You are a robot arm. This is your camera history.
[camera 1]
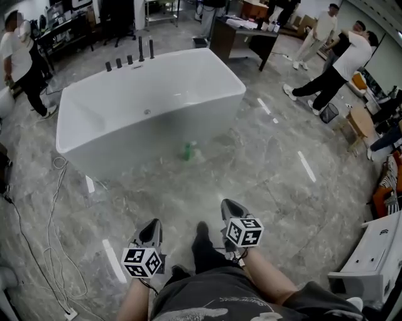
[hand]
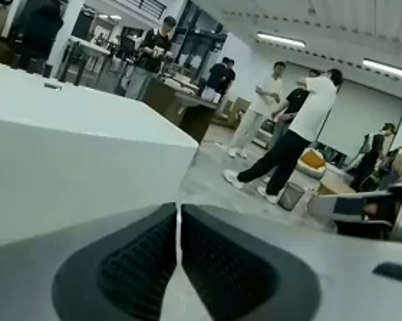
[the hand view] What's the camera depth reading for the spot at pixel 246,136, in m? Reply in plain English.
The distance from the camera to the spot at pixel 246,136 is 3.78 m.

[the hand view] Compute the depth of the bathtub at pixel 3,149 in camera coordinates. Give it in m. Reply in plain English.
The bathtub at pixel 3,149 lies at roughly 0.56 m from the camera.

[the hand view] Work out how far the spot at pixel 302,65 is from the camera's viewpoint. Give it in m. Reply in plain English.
Looking through the camera, the spot at pixel 302,65 is about 5.34 m away.

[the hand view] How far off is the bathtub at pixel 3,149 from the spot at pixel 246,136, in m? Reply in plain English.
The segment joining the spot at pixel 246,136 and the bathtub at pixel 3,149 has a length of 3.55 m.

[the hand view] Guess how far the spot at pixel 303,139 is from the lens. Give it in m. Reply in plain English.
The camera's distance to the spot at pixel 303,139 comes out to 2.41 m.

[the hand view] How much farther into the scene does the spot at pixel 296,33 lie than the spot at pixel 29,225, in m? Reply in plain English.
The camera's distance to the spot at pixel 296,33 is greater than its distance to the spot at pixel 29,225 by 3.27 m.

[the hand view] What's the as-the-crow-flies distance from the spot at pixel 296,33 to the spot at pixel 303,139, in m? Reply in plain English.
The actual distance between the spot at pixel 296,33 and the spot at pixel 303,139 is close to 3.12 m.

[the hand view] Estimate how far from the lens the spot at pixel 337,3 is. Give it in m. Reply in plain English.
The estimated depth of the spot at pixel 337,3 from the camera is 2.55 m.

